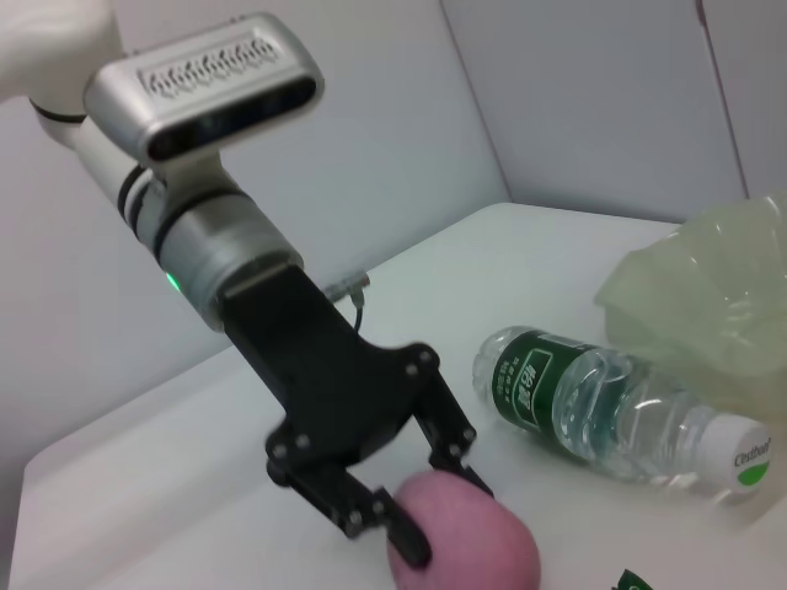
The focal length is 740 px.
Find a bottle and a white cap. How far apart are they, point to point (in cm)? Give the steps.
Bottle: at (599, 402), depth ≈ 36.7 cm
White cap: at (735, 449), depth ≈ 31.5 cm
Gap across the image ≈ 4.5 cm
Depth gap = 36.7 - 31.5 = 5.2 cm
Straight-line distance = sqrt(gap across the image^2 + depth gap^2) = sqrt(4.5^2 + 5.2^2) = 6.9 cm
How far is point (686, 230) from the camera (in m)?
0.498
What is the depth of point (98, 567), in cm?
51.6
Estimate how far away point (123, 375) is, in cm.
81.0
